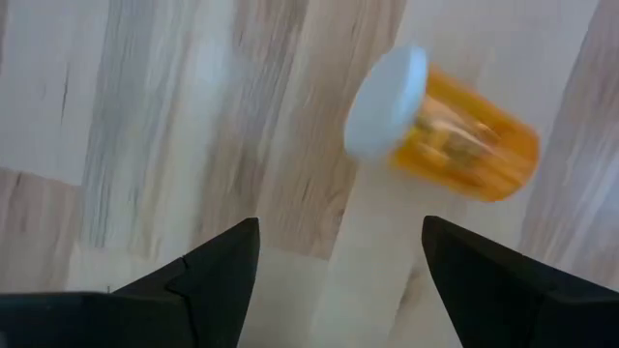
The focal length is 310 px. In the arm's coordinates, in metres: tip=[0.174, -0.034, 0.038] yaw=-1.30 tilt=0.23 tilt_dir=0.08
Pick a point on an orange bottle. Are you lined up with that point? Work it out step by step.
Orange bottle: pixel (464, 145)
Spot straight below the gripper: (328, 201)
Error right in the picture ≈ 0.051 m
Error up in the picture ≈ 0.030 m
Picture right, in the arm's axes = (cos(yaw), sin(yaw)) = (cos(-1.30), sin(-1.30)) = (0.267, -0.964)
Picture up, in the arm's axes = (-sin(yaw), cos(yaw)) = (0.964, 0.267)
Move = error right × picture right + error up × picture up = 0.051 × (0.267, -0.964) + 0.030 × (0.964, 0.267) = (0.043, -0.041) m
Target = tip + move = (0.174, -0.034) + (0.043, -0.041) = (0.217, -0.075) m
Length of the move = √(0.043² + (-0.041)²) = 0.059 m
Lined up (within 0.02 m)? 0.059 ≥ 0.02, so no
